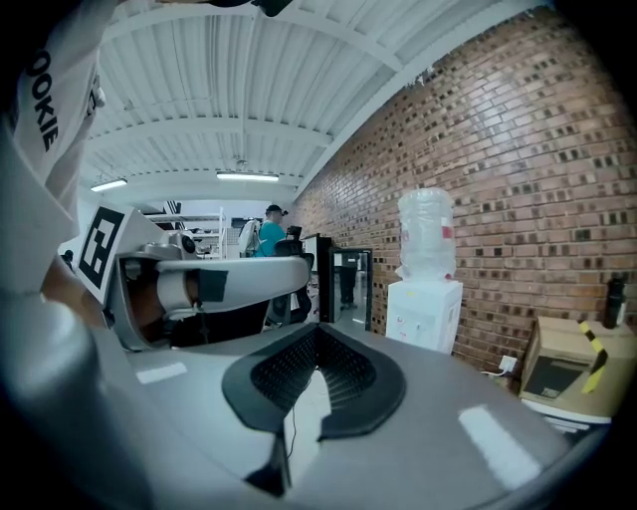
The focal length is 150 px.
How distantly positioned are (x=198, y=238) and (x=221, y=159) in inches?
64.57

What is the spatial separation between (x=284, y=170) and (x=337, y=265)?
274.9cm

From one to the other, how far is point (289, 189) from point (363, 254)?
10.049ft

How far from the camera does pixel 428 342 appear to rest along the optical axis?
50.1 cm

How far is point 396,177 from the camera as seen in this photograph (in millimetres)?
1065

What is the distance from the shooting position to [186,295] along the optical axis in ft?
0.244

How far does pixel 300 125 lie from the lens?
69.84 inches

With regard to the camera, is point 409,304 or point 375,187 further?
point 375,187

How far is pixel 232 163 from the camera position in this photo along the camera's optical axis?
2.478m

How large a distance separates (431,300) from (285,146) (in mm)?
2852

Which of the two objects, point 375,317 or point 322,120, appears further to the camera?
point 322,120

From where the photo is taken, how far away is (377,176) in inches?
48.99

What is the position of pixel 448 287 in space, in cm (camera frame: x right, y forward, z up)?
(55.3, 52.3, -15.3)

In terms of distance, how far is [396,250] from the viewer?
1.119m

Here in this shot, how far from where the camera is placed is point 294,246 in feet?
4.212

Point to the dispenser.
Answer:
[425, 309]

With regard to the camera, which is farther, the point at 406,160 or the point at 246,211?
the point at 246,211

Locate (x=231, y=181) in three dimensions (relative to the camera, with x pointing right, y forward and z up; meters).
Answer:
(-1.997, 2.946, 1.587)
